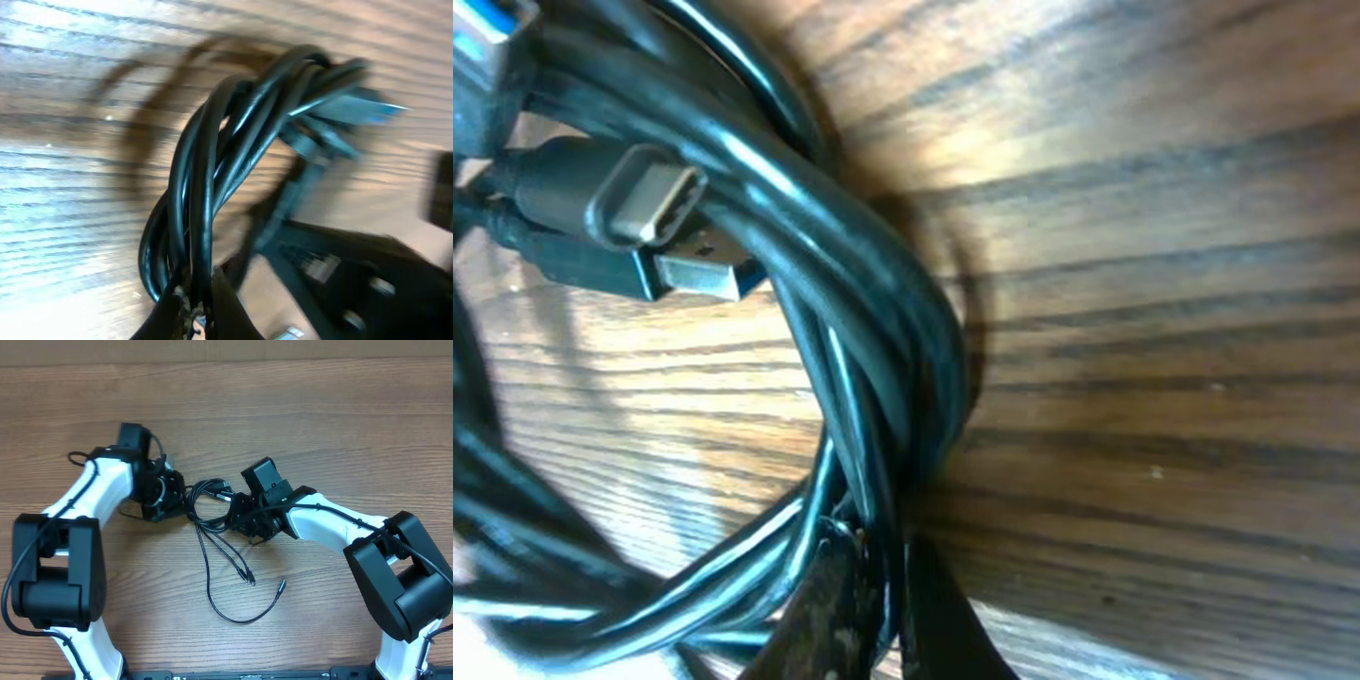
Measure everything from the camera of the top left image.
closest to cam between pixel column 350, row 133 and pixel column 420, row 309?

Should be pixel column 420, row 309.

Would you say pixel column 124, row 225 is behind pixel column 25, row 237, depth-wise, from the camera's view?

yes

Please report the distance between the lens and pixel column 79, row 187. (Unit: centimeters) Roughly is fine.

That's 10 centimeters.

